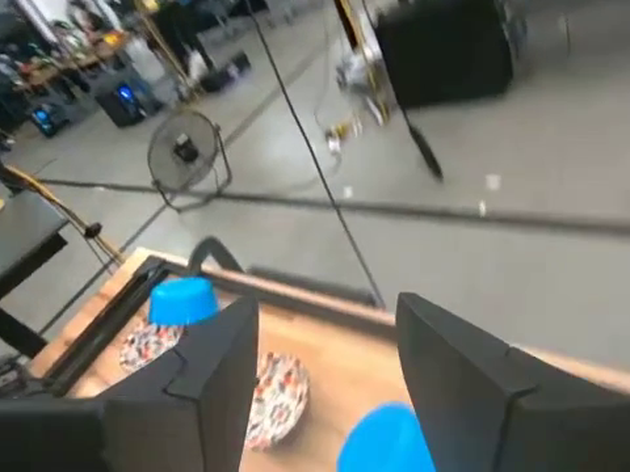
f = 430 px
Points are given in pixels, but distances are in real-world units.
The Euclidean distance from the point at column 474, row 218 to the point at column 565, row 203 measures 0.3m.
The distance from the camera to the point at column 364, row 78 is 3.0m.
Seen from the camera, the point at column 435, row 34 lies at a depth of 2.2m.
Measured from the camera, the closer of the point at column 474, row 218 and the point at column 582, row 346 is the point at column 582, row 346.
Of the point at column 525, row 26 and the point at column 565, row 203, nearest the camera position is the point at column 565, row 203.
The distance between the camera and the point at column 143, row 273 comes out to 0.9m.
